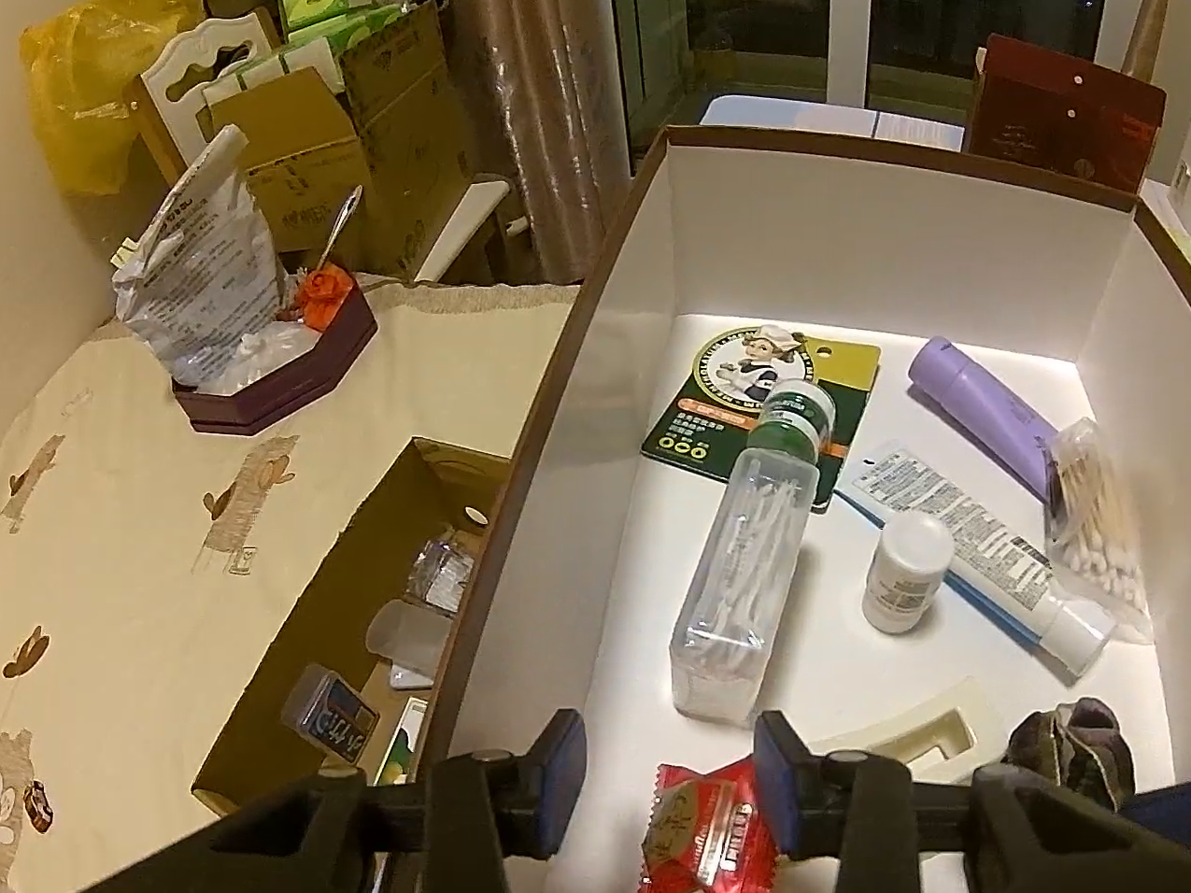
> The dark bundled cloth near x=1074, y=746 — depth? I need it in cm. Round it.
17
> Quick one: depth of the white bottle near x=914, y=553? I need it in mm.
225
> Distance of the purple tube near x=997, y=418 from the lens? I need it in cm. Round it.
29
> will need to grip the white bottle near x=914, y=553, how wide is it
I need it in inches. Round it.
1
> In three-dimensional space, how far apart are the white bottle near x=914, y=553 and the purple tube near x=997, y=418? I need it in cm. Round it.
12
